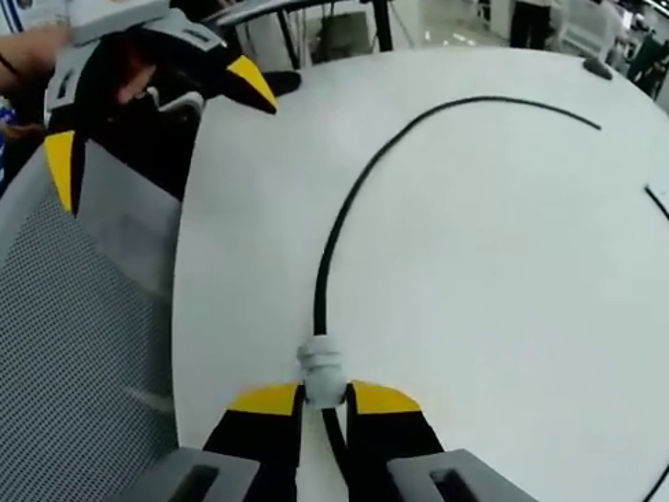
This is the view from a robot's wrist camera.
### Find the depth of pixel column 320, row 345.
121 millimetres

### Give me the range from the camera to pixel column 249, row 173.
291 millimetres

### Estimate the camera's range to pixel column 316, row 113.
345 millimetres

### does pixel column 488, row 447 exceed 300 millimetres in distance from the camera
no

